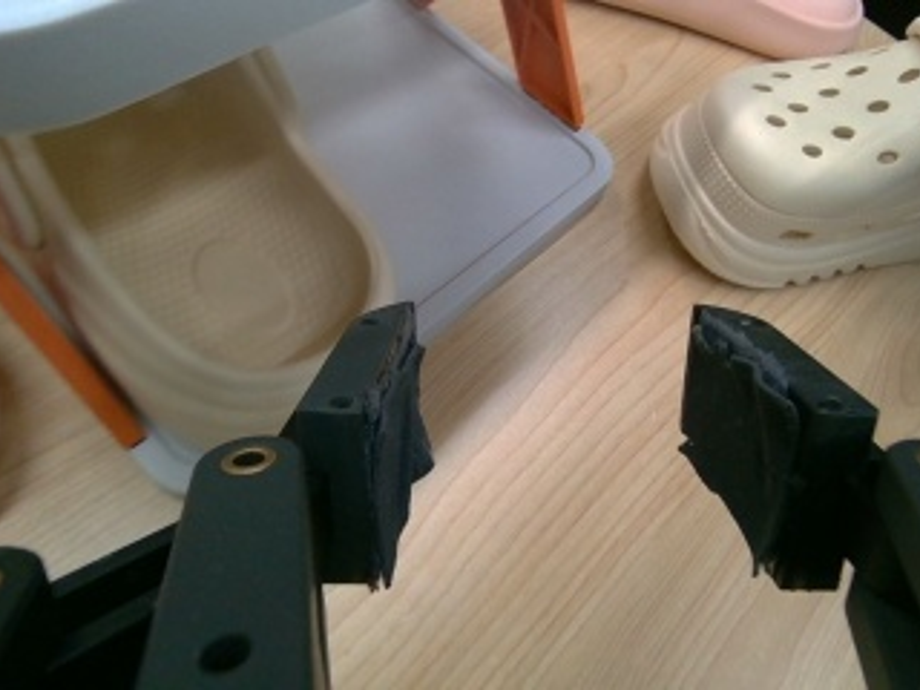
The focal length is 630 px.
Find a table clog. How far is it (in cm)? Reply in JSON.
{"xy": [861, 159], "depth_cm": 25.6}
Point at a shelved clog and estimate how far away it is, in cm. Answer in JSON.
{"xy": [211, 271], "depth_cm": 19.8}
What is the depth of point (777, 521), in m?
0.078
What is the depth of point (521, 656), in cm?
20.1
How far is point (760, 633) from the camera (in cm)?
22.1
